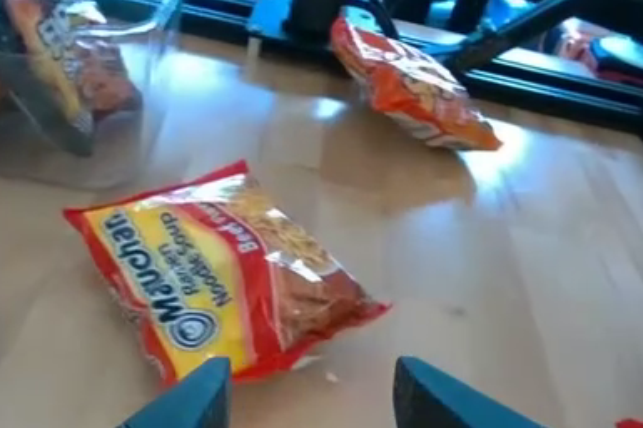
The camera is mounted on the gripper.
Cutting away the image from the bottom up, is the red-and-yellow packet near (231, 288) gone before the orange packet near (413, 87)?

Yes

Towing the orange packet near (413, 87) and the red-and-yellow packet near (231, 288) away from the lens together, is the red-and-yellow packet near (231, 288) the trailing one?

Yes

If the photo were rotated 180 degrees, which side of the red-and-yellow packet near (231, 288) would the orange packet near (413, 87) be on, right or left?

Left

